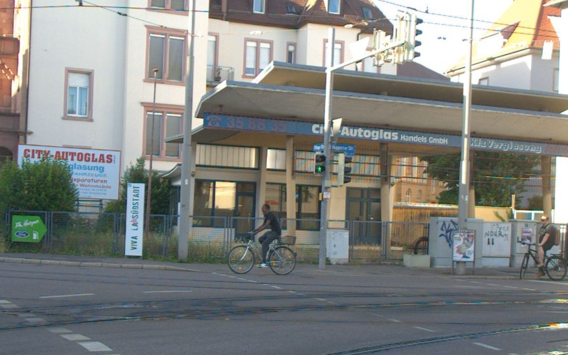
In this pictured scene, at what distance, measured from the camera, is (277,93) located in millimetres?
23099

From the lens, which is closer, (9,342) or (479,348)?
(9,342)

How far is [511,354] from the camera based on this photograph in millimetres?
9214

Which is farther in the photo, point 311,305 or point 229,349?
point 311,305

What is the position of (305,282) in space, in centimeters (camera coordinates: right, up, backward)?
(48, -221, -1747)

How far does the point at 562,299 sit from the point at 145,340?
33.9 feet

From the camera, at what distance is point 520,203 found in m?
51.2

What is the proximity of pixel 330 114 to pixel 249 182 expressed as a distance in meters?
13.9

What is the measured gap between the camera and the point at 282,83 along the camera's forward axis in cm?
2517

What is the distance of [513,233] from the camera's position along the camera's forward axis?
2663 centimetres

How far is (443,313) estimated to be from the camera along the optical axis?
12.7 meters

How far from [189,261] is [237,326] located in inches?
491

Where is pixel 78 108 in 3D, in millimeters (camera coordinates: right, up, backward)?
(-10728, 3469, -40880)

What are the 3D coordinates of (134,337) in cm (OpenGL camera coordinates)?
(-170, -172, -879)

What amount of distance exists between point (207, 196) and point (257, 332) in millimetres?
28388

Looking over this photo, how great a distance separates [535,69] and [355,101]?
38450mm

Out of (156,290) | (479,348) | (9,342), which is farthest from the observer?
(156,290)

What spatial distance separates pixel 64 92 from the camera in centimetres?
4037

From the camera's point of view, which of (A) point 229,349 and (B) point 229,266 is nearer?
(A) point 229,349

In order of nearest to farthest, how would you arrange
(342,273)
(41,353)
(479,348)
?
1. (41,353)
2. (479,348)
3. (342,273)

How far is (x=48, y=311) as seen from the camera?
35.9 feet

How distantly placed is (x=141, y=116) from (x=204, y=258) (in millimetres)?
19978

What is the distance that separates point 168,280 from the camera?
16502 mm
